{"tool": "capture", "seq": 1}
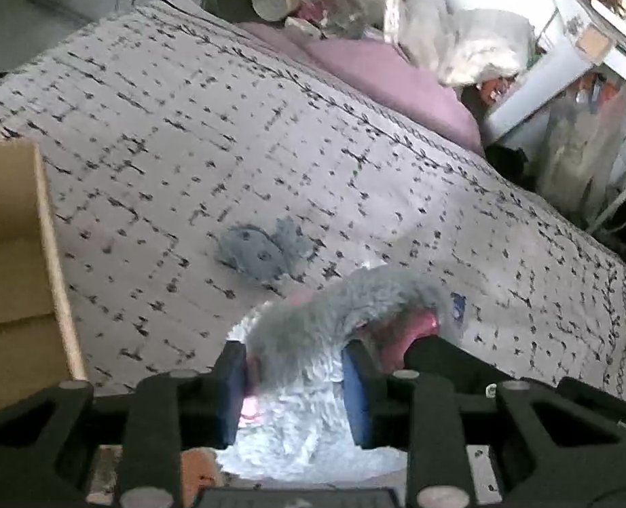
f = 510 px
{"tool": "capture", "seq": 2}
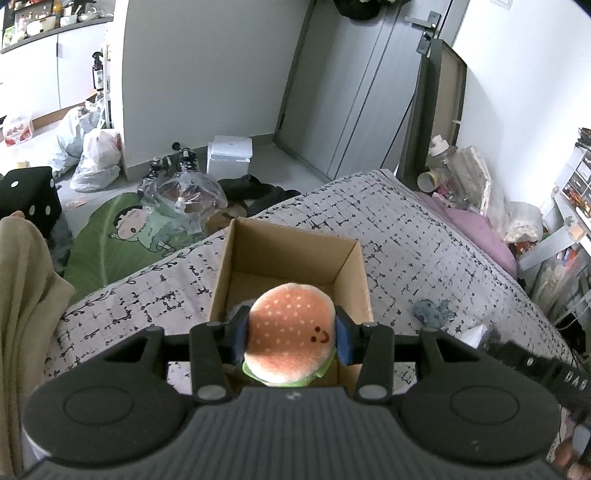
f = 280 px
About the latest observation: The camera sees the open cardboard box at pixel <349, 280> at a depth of 32.6 centimeters.
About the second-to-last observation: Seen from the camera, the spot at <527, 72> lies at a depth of 63.9 centimeters.
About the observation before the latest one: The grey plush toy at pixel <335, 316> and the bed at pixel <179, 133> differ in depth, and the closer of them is the grey plush toy.
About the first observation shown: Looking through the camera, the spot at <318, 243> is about 42.9 centimeters away.
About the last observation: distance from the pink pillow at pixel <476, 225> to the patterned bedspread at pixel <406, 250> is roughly 31.3 centimeters
